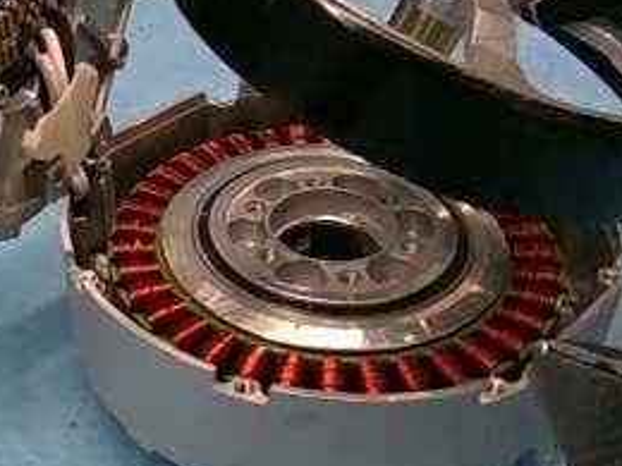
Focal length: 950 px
depth reading for the motor housing at (328, 409): 5.1 inches.
more distant of the surface at (596, 3) / the surface at (240, 115): The surface at (240, 115).
the surface at (120, 285) z distance from camera: 6.1 inches.
depth of the surface at (46, 352): 6.8 inches.
proximity winner the surface at (465, 87) vs the surface at (338, 345): The surface at (465, 87).
